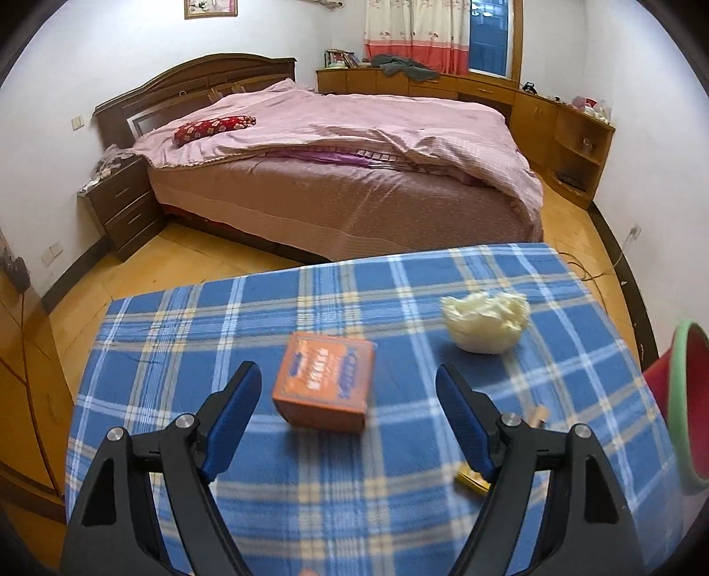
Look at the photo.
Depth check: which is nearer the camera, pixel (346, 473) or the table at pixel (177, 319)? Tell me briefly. Pixel (346, 473) is nearer the lens.
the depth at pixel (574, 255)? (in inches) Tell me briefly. Somewhere near 45.5 inches.
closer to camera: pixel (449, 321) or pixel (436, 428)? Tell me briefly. It looks like pixel (436, 428) is nearer.
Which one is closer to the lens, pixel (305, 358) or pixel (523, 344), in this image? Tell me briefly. Closer: pixel (305, 358)
